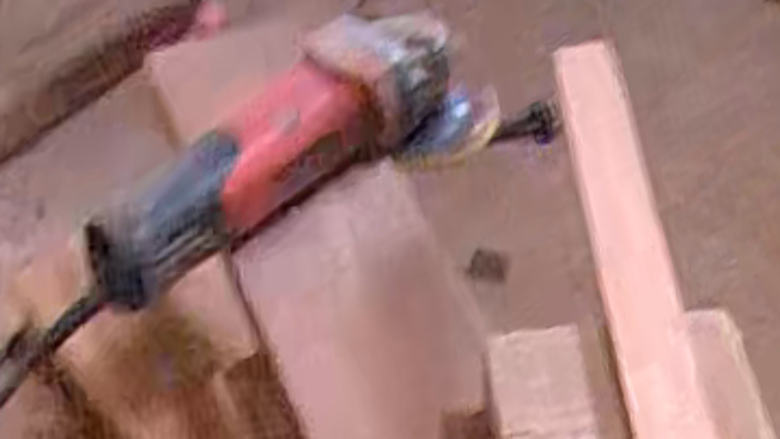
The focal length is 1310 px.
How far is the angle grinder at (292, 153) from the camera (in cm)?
80.7
